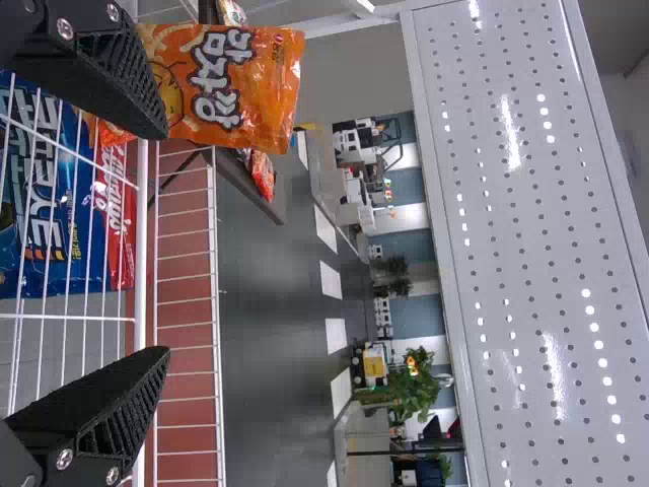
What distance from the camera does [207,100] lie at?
1.416 ft

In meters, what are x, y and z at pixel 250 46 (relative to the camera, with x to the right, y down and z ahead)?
(-0.089, -0.223, 0.453)

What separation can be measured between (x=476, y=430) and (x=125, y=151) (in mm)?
493

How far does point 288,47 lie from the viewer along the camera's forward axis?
1.549 feet

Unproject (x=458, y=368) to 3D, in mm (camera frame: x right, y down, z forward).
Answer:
(125, 124, 385)

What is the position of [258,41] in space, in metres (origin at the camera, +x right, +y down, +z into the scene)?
(-0.082, -0.232, 0.460)

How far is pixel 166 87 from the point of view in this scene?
0.43 m

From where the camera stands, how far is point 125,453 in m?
0.12

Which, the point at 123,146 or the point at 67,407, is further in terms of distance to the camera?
the point at 123,146

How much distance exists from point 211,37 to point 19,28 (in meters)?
0.41

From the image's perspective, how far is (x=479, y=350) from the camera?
38.6 centimetres

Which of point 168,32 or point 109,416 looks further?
point 168,32

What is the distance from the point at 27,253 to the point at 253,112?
27.1cm

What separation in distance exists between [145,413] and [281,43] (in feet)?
1.47

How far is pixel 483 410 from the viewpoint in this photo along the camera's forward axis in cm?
37.4

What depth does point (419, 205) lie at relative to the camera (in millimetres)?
8529

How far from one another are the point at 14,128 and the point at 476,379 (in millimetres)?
534

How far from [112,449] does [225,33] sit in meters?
0.46

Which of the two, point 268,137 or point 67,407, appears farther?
point 268,137

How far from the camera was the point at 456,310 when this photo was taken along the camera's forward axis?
1.300 ft

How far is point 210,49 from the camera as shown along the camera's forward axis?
442mm
